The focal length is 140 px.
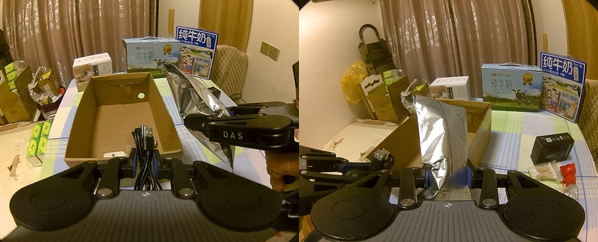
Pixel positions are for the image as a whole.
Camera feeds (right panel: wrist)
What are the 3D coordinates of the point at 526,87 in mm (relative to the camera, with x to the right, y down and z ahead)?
(330, -176, 509)

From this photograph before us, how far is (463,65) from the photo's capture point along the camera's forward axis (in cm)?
142.0

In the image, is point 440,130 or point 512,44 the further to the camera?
point 512,44

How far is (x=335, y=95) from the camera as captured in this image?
115.1 cm

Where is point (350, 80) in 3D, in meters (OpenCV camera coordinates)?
(-1.058, -0.526, 1.161)

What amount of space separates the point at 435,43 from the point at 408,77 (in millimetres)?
629

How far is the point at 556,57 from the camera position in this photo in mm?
393

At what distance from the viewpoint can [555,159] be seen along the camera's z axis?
31.3 centimetres

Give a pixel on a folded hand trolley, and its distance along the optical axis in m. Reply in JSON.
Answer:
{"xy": [374, 54], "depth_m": 1.466}

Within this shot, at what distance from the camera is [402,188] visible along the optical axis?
0.068 meters

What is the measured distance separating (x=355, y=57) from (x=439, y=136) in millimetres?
1874

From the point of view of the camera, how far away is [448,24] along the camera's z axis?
117.9cm

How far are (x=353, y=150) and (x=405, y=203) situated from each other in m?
1.225

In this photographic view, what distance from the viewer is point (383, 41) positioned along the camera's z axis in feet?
5.178

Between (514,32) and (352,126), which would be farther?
(352,126)

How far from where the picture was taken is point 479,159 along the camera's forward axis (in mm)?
379

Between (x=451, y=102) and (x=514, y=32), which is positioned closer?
(x=451, y=102)

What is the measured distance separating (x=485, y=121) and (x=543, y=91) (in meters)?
0.415
